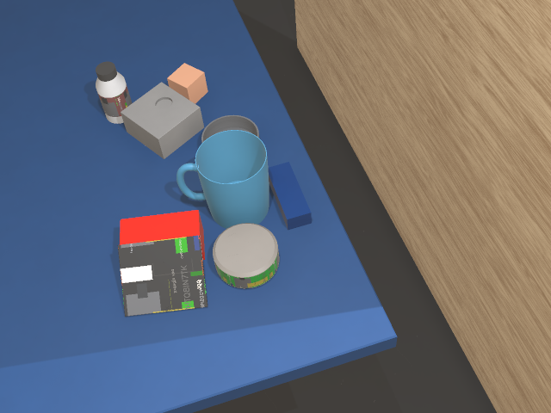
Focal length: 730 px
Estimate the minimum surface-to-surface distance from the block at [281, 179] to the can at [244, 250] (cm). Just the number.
3.1

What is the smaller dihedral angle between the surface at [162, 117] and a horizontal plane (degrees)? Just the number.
0

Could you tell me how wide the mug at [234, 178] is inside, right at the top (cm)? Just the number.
9.1

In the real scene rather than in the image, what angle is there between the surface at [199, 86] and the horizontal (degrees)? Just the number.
90

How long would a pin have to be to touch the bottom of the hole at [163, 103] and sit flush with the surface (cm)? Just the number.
0.5

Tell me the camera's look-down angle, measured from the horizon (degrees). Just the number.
52

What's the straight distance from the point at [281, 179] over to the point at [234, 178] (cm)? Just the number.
6.9

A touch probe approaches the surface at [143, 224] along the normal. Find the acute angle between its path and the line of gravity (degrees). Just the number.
0

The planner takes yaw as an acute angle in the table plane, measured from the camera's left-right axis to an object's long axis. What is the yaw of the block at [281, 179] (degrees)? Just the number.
73

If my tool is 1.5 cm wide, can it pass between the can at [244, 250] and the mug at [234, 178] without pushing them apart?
No

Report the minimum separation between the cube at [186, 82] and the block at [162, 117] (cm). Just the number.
1.2

